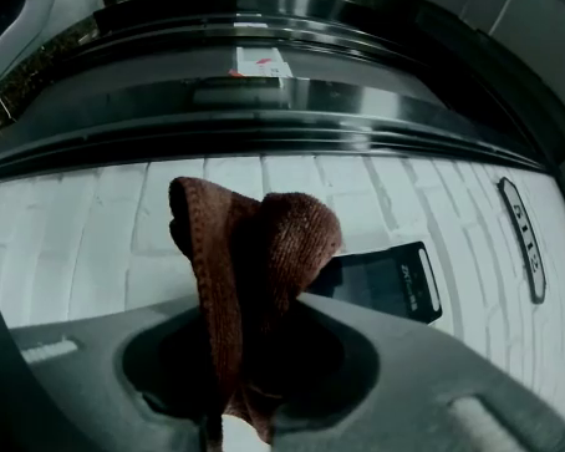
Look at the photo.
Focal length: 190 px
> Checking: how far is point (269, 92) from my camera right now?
7 inches
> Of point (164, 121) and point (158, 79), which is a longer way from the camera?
point (158, 79)
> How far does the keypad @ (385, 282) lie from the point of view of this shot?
6 inches
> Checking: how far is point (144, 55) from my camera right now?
22 inches
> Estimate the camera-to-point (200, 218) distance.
3 inches
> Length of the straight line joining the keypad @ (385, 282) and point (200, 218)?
6 inches
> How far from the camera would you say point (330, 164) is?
8 inches
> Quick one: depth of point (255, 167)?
7 inches
